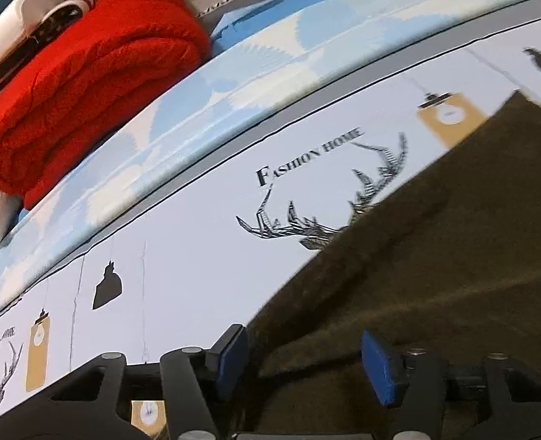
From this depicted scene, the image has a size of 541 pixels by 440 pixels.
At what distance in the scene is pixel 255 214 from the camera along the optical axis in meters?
0.37

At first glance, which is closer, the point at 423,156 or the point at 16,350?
the point at 423,156

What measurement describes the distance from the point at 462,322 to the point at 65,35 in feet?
2.53

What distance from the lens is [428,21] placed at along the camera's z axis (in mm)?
431

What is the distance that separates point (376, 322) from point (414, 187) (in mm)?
122

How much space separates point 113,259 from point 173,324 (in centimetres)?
16.9

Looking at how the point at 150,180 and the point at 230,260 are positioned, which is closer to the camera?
the point at 230,260

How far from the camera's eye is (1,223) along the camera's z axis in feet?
2.22

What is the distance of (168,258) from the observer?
1.293ft

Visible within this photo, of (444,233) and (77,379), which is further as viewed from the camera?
(444,233)

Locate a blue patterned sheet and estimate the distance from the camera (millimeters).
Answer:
(259, 43), 583 millimeters

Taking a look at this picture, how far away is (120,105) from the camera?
63.0 cm

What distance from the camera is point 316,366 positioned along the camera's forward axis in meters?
0.23

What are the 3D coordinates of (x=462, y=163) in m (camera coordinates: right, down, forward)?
(0.164, -0.052, 0.281)

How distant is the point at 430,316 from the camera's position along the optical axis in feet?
0.71

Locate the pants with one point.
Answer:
[504,253]

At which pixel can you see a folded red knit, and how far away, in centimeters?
(89,82), 56.0 centimeters

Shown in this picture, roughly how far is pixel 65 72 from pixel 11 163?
0.25m

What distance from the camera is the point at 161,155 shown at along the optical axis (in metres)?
0.52

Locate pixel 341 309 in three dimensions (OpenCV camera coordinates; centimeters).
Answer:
(5.1, 6.5, 25.3)

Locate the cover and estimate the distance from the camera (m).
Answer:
[192, 233], 0.398 m
